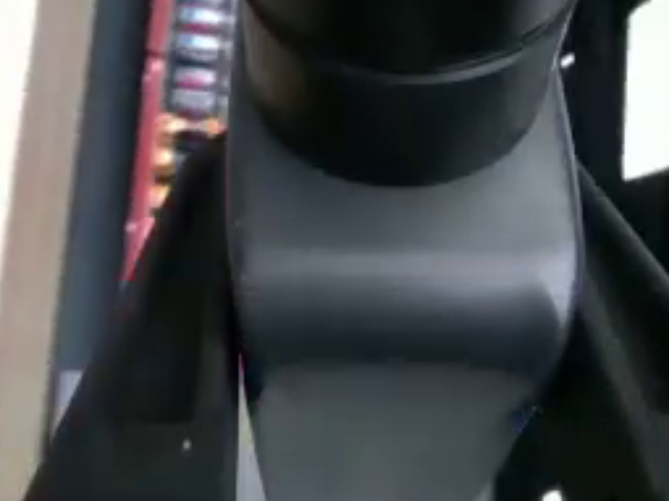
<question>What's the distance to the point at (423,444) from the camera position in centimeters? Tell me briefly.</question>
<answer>It's roughly 11.2 cm from the lens.</answer>
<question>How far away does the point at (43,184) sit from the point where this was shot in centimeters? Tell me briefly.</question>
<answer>It's about 46.5 cm away.</answer>
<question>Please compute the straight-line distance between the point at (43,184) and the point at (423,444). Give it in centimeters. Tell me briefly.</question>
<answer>Estimated: 39.8 cm.</answer>
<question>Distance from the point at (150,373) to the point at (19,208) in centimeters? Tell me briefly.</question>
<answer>Around 38.9 cm, point to point.</answer>
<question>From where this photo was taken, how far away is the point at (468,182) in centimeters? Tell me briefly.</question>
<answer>Maybe 8.5 cm.</answer>
